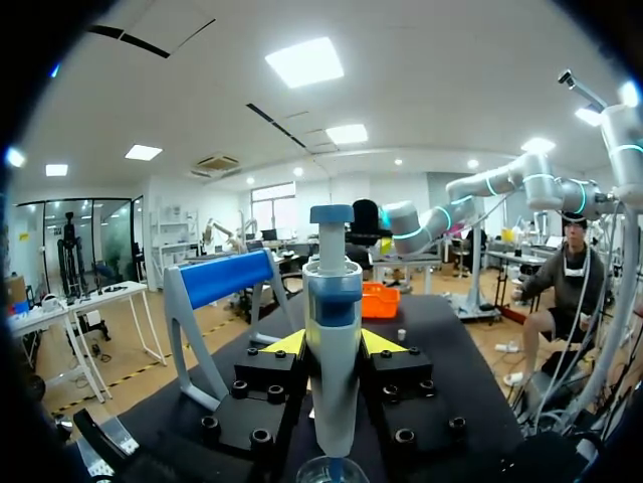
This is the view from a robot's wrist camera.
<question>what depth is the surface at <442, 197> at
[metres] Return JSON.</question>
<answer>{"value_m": 4.97}</answer>
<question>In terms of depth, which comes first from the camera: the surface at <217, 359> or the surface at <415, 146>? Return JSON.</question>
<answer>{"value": "surface at <217, 359>"}</answer>
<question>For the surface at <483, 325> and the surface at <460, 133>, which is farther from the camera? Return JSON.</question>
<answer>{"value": "surface at <460, 133>"}</answer>
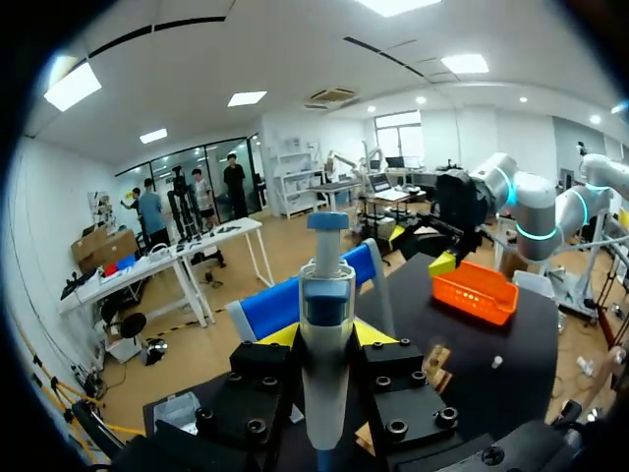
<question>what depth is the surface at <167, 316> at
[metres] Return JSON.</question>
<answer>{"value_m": 1.78}</answer>
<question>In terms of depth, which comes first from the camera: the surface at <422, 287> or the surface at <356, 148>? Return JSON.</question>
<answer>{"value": "surface at <422, 287>"}</answer>
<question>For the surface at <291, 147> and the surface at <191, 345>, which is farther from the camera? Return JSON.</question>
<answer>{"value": "surface at <291, 147>"}</answer>
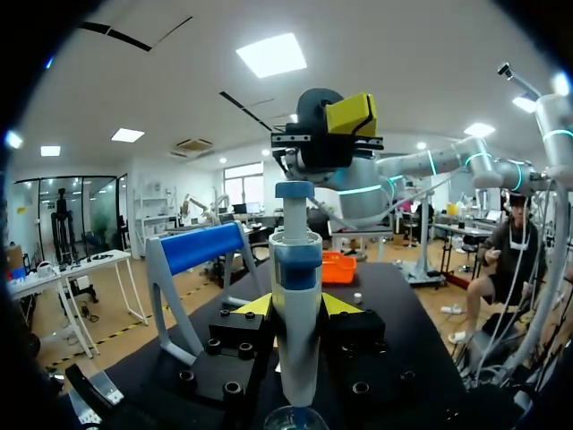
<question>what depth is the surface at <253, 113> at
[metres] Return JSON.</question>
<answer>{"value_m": 2.72}</answer>
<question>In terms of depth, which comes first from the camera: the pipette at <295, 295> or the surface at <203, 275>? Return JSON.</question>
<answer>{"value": "pipette at <295, 295>"}</answer>
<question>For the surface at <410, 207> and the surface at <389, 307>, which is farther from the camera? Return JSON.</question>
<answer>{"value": "surface at <410, 207>"}</answer>
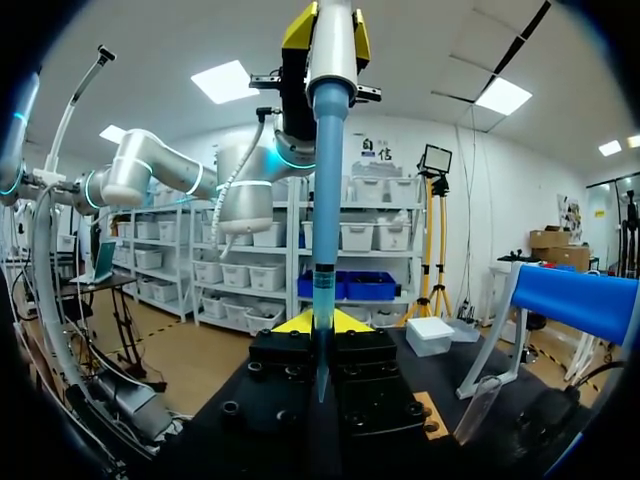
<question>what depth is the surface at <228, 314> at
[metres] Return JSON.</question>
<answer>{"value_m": 1.91}</answer>
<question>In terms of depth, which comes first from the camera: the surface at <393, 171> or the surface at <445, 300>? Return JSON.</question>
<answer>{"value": "surface at <445, 300>"}</answer>
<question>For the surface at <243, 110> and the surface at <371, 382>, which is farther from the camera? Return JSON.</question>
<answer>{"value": "surface at <243, 110>"}</answer>
